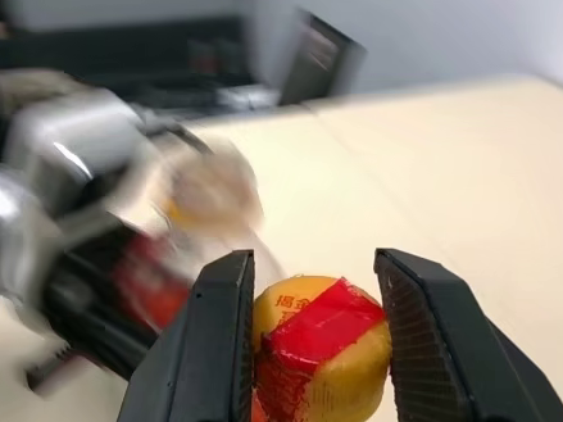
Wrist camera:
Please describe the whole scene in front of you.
Two dark gripper fingers reach in from the bottom of the view, with a colourful item between them above a pale tabletop. On the left is a blurry cluster of white, black and red shapes that looks like machinery and other objects. Farther back there are dark, out-of-focus things against a grey background.

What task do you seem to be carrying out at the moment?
I seem to be picking up or moving a small item over a pale table.

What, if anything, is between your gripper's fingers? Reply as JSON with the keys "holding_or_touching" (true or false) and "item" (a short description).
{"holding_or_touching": true, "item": "rounded yellow and red item with Chinese characters on it"}

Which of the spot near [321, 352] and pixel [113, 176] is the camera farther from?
Pixel [113, 176], I'd say.

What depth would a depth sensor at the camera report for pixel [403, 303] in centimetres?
8.6 cm from the camera.

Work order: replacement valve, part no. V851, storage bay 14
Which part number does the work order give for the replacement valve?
V851

